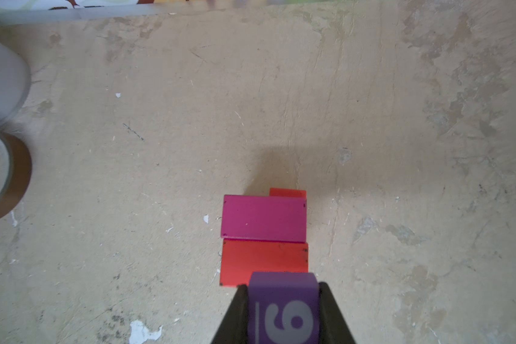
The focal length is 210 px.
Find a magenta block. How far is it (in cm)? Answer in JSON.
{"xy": [257, 217], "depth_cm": 14.3}
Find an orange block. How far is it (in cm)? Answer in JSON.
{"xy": [247, 255], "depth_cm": 14.0}
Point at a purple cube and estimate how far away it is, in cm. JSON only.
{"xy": [283, 293], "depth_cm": 7.4}
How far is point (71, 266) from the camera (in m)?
0.197
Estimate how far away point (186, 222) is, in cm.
20.3
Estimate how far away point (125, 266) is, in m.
0.197
